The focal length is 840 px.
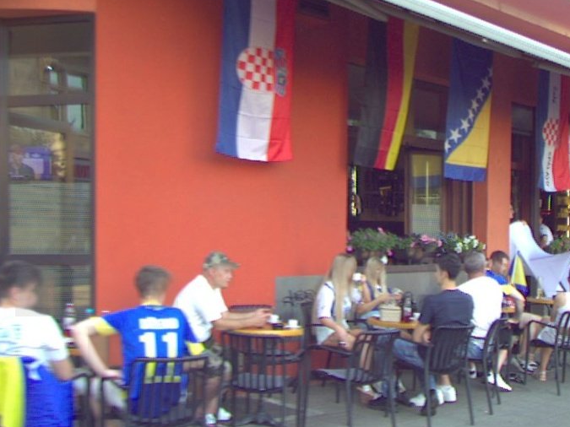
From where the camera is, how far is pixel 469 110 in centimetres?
948

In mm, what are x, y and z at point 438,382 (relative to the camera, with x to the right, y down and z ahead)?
(1286, 1368, 7000)

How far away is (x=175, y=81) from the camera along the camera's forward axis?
24.0 ft

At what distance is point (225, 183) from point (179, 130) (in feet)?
2.03

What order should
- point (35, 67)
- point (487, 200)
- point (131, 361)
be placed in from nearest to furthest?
point (131, 361) < point (487, 200) < point (35, 67)

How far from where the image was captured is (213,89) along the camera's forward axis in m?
7.42

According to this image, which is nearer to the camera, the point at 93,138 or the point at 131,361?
the point at 131,361

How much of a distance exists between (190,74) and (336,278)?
2.17m

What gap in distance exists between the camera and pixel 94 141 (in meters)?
7.11

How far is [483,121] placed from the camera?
965 centimetres

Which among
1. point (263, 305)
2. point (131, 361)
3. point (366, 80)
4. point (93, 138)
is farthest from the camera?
point (366, 80)

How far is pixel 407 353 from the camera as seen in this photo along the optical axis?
6.82 metres

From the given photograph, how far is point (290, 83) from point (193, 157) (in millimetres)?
1275

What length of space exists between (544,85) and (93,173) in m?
6.37

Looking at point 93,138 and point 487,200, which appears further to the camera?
point 487,200

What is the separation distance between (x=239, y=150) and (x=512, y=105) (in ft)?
16.4

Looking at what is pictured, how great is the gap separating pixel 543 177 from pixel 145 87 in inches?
228

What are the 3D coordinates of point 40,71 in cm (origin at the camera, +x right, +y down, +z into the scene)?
(-361, -201, 1245)

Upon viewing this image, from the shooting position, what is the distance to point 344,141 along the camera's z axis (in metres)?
8.50

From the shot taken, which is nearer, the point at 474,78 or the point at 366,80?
the point at 366,80

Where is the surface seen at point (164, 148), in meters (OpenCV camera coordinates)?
(-1.05, -0.54, 7.27)

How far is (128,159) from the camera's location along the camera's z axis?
7174 millimetres

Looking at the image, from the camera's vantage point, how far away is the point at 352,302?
785cm
